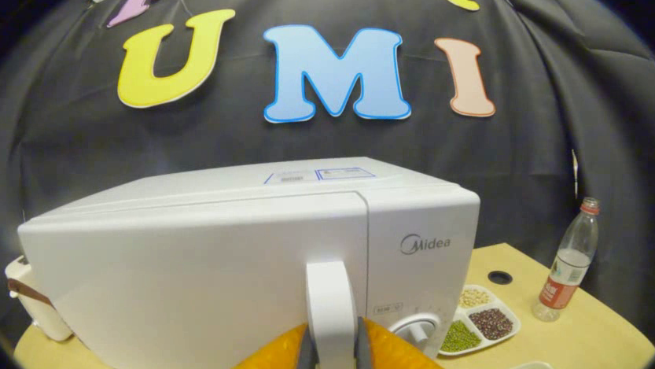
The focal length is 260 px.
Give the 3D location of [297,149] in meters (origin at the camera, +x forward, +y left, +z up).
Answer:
(0.547, 0.066, 0.089)

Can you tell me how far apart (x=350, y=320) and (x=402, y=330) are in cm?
7.2

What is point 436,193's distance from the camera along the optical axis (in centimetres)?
13.9

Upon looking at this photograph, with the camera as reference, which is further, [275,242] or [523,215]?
[523,215]

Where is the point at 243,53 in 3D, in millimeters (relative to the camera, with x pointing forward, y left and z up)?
(507, 201, 363)

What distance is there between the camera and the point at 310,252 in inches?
5.03

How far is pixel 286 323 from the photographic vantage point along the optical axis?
13.3cm

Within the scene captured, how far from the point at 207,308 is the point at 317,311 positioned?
76 millimetres

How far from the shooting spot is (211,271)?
122 mm

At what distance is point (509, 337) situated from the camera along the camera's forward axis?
9.36 inches

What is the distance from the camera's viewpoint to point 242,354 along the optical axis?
13.4cm

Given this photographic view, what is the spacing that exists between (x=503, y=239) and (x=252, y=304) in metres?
0.784

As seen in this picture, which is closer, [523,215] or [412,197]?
[412,197]

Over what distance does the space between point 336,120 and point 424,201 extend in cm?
45.9

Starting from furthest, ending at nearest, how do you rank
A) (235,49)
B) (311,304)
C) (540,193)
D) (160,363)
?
1. (540,193)
2. (235,49)
3. (160,363)
4. (311,304)

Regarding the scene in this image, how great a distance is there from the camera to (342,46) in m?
0.543

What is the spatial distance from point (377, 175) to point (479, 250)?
514mm

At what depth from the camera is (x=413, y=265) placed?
0.138 m

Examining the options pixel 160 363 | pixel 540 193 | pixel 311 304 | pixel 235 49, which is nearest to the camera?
pixel 311 304

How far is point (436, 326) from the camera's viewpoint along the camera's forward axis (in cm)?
14.9

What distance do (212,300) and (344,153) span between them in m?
0.480

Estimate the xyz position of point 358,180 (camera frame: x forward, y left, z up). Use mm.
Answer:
(177, -22, 3)

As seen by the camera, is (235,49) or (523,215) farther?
(523,215)
